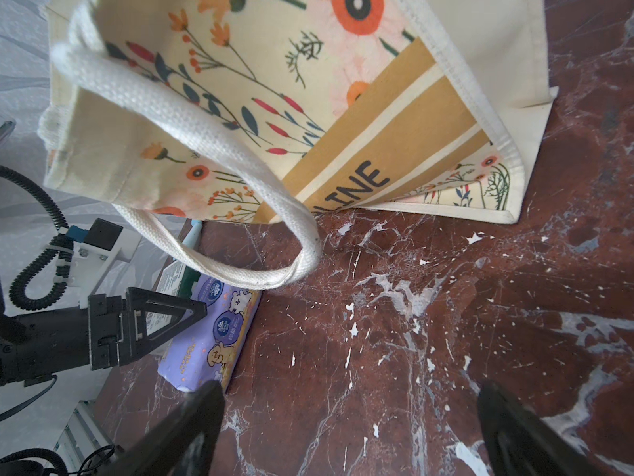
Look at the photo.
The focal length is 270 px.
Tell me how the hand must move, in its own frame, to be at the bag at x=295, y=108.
3.4cm to the left / 8.2cm up / 11.9cm forward
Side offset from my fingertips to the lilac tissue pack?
17.5cm to the left
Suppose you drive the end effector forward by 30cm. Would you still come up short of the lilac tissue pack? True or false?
false
